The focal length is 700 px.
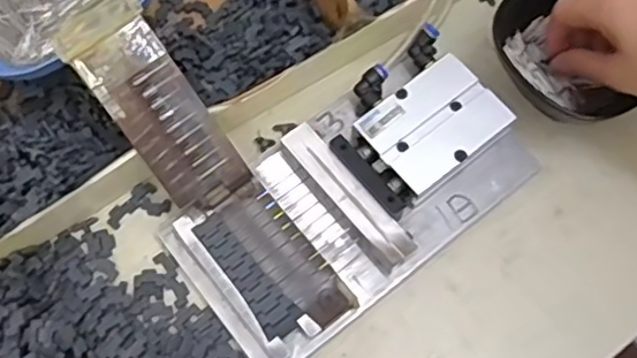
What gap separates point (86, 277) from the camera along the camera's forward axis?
1.400ft

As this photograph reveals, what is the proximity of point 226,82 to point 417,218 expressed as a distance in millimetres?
156

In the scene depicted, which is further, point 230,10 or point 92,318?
point 230,10

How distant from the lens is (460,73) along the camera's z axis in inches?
17.56

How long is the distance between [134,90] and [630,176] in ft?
1.06

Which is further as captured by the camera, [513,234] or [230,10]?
[230,10]

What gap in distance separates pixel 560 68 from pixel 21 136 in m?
0.35

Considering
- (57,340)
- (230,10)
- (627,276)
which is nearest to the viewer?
(57,340)

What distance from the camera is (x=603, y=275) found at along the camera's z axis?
0.44 meters

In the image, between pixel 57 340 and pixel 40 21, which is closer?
pixel 57 340

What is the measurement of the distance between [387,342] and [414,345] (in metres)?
0.02

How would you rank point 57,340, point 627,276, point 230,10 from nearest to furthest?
point 57,340 → point 627,276 → point 230,10

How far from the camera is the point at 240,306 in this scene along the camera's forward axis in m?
0.41

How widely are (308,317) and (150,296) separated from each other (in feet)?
0.33

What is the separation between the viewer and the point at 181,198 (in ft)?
1.39

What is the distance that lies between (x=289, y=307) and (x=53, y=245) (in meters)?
0.15

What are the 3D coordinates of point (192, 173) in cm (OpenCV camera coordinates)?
(-7.6, -0.3, 41.8)

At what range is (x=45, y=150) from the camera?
0.45 metres

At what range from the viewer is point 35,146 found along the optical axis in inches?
17.56

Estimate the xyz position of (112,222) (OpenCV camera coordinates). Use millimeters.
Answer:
(-132, 28, 445)

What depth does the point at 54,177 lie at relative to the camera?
17.23 inches

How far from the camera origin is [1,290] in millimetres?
405

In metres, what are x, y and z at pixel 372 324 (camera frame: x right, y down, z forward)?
(0.033, 0.088, 0.422)
